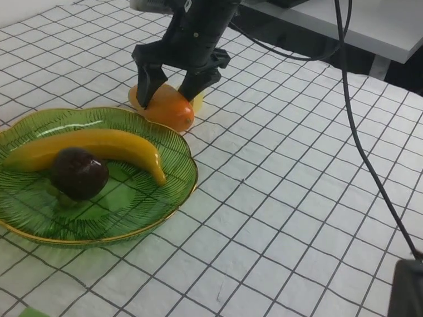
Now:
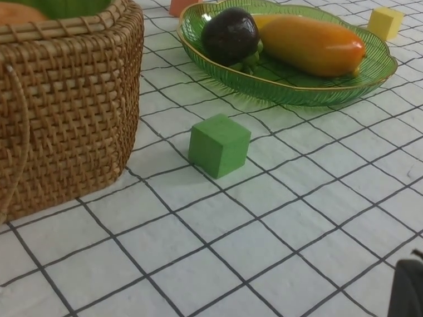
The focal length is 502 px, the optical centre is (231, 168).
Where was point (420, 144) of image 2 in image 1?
[227, 254]
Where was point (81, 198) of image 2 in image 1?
out of view
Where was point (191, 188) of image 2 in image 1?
out of view
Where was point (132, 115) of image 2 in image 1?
out of view
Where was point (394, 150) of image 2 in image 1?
[205, 270]
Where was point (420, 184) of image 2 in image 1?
[228, 307]
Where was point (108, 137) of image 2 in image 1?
out of view
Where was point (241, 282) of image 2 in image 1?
out of view
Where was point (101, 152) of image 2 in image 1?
out of view
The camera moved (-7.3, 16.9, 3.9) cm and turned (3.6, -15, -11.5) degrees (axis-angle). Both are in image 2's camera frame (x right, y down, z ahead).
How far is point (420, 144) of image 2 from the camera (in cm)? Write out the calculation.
In image 1: (227, 254)
Lens distortion: small
Corrected for the turn = (227, 254) rotated by (-3.6, 15, 11.5) degrees = (340, 301)
Parallax in y = 301 - 144 = 157 px
Pixels from centre = 301 - 168 = 133 px
Depth = (focal length * move down - pixels from centre * move ahead) / parallax = (502 * 16.9 - 133 * 3.9) / 157 = (8483.8 - 518.7) / 157 = 7965.1 / 157 = 50.7 cm
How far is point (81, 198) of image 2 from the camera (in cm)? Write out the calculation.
In image 1: out of view, so can't triangulate
Depth ≈ 35.9 cm
